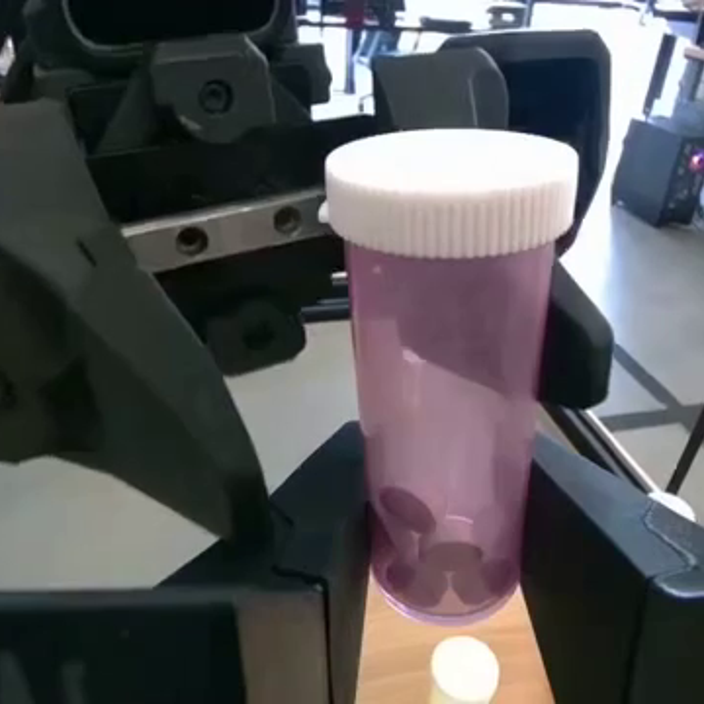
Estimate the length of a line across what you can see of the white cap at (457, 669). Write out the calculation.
Real size ≈ 2.7 cm
Endpoints: (431, 669), (499, 669)
Size in the image = 499 - 431 = 68 px
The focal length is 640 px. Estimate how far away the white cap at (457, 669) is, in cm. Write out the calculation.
Distance from the camera = focal length * real size / size in the image = 640 * 2.7 / 68 = 25.4 cm
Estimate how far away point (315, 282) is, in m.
0.154
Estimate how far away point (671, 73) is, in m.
3.926
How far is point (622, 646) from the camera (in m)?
0.066
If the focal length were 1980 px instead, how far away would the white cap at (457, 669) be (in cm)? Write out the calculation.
Distance from the camera = focal length * real size / size in the image = 1980 * 2.7 / 68 = 78.6 cm
